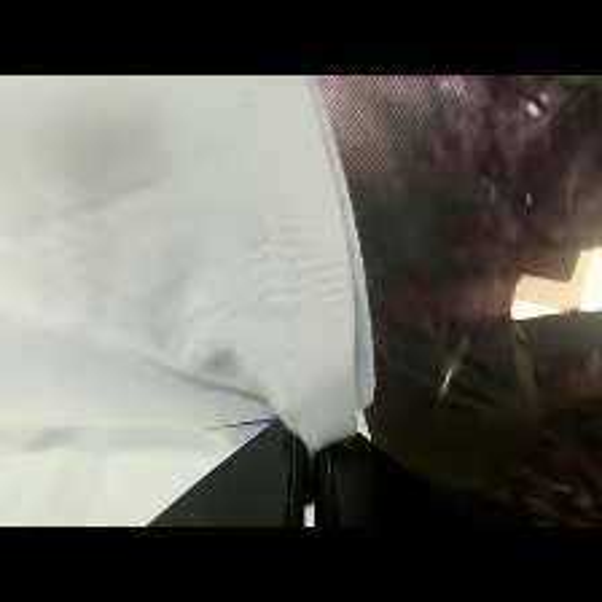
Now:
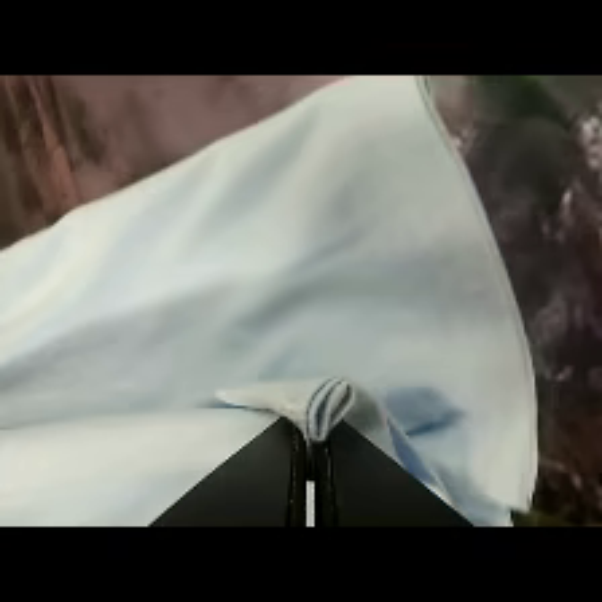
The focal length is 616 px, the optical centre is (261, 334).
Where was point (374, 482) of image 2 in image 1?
on the gripper
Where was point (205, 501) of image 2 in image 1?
on the gripper
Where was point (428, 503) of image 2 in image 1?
on the gripper
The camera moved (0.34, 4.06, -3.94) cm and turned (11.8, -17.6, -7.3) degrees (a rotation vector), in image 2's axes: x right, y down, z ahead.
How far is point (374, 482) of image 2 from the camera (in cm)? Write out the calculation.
Match in image 1: it moves with the camera, so can't triangulate
Depth by eye ≈ 11.5 cm
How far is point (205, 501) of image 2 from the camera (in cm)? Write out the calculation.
Match in image 1: it moves with the camera, so can't triangulate
Depth by eye ≈ 10.7 cm
